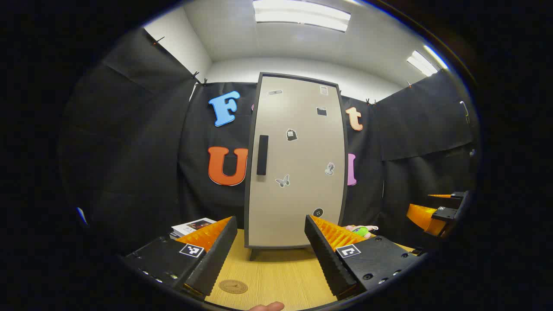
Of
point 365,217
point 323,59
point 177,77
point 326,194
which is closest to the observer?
point 326,194

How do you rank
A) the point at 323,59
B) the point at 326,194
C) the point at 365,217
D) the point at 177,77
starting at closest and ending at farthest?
the point at 326,194, the point at 177,77, the point at 365,217, the point at 323,59

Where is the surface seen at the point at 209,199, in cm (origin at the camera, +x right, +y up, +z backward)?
(-43.6, -31.8, -81.1)

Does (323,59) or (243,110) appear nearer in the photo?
(243,110)

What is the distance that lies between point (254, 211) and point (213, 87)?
1218 millimetres

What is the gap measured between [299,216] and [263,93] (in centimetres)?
55.4

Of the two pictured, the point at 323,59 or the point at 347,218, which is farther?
the point at 323,59

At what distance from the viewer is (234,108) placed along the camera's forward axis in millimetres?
1007

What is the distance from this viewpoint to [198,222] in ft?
1.827

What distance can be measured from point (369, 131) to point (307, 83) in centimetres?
88.0

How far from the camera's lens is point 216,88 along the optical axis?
103.3cm

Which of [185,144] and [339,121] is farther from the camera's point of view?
[185,144]

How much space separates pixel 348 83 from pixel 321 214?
173.4 centimetres

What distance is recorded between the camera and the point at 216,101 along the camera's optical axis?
99.4 cm

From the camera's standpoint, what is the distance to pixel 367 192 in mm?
938

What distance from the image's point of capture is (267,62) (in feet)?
4.566

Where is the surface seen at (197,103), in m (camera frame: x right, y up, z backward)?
(-0.651, 0.507, -0.943)

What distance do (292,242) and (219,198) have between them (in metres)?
0.579

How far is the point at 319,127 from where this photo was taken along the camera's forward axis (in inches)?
20.01

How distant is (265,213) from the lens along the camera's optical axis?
441mm

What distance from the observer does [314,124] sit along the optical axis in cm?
50.8

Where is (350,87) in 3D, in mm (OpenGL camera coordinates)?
(921, 982, -1311)

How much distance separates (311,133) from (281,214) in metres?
0.352
